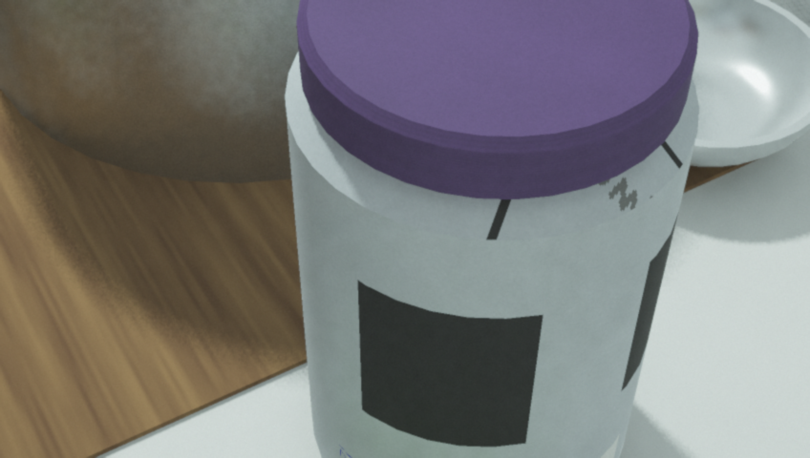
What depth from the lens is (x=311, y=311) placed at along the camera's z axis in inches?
10.69

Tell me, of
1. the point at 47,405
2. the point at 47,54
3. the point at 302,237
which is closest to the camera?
the point at 302,237

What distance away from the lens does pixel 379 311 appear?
0.801ft

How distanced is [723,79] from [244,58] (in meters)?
0.17

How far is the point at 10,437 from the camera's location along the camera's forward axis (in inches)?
12.82

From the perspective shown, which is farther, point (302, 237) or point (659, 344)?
point (659, 344)

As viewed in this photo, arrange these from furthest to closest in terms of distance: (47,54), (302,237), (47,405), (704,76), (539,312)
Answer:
(704,76) → (47,54) → (47,405) → (302,237) → (539,312)

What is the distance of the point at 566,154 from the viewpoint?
21.1 cm

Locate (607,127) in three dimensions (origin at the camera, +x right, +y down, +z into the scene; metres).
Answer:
(0.035, -0.017, 0.212)

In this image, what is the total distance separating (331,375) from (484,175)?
0.08 meters

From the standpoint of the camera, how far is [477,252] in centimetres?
22.2

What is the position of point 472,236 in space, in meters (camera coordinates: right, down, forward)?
(0.012, 0.001, 0.220)

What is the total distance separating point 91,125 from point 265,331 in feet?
0.30

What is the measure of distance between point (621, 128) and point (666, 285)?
6.35 inches

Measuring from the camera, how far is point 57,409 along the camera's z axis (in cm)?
33.2

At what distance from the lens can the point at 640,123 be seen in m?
0.21

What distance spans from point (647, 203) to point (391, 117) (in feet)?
0.17

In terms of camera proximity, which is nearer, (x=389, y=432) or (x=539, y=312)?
(x=539, y=312)

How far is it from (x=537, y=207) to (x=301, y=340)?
14.3cm

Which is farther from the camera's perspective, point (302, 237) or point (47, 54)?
point (47, 54)

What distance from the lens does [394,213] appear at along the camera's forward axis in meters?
0.22

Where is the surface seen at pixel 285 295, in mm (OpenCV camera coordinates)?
(-35, 19, 360)

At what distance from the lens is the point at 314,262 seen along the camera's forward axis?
0.26m
